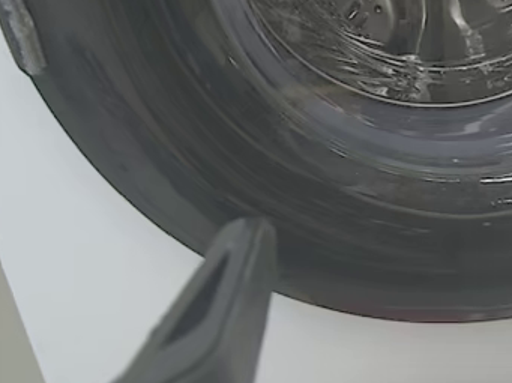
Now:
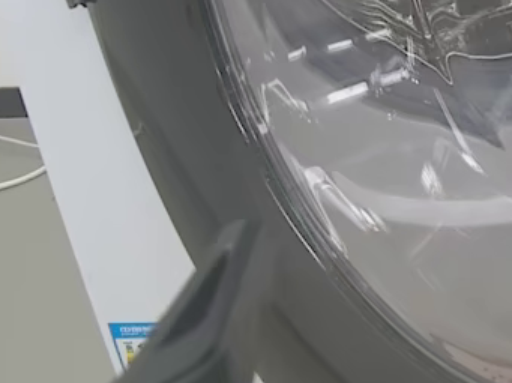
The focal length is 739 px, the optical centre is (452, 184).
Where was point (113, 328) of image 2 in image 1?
out of view
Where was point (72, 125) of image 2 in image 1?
[17, 187]
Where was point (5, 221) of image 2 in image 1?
out of view
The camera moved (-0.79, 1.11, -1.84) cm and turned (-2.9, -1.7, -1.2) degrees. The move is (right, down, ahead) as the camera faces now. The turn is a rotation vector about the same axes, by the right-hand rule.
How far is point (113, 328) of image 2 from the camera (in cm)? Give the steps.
Match in image 1: out of view, so can't triangulate
Depth by eye ≈ 58.2 cm
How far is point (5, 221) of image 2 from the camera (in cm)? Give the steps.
Match in image 1: out of view, so can't triangulate
Depth by eye ≈ 91.7 cm
